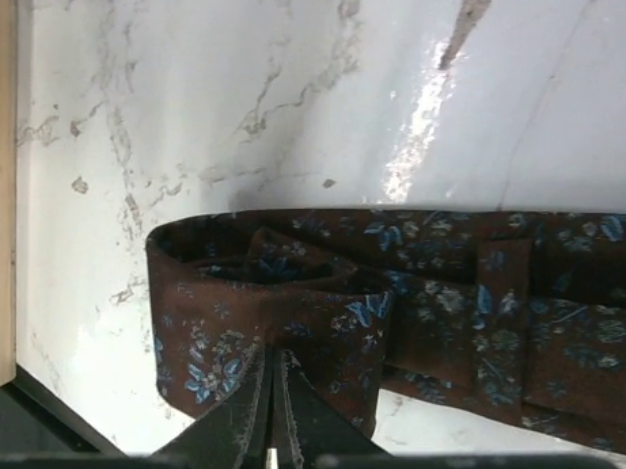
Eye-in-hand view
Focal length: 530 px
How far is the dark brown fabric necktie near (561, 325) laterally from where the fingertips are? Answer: Right: 0.073 meters.
